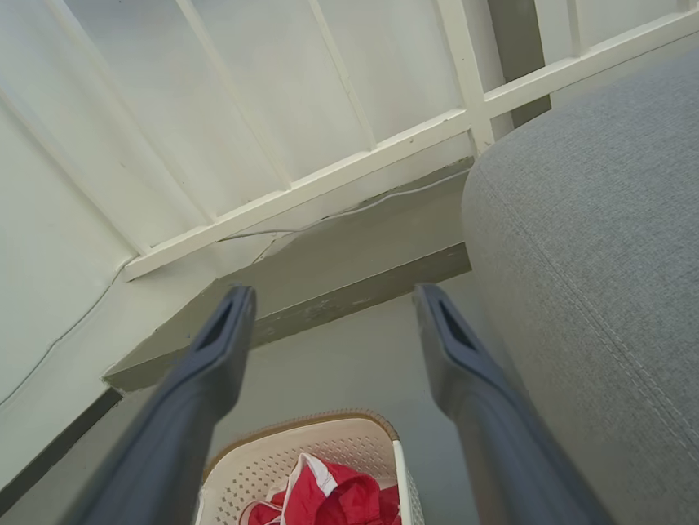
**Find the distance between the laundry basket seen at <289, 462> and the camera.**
56.5 centimeters

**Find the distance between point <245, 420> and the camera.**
75.3 centimeters

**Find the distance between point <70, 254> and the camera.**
85.2 centimeters

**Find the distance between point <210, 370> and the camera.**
7.8 centimeters

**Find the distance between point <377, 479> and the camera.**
52.8 centimeters

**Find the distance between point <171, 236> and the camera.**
98.7 centimeters

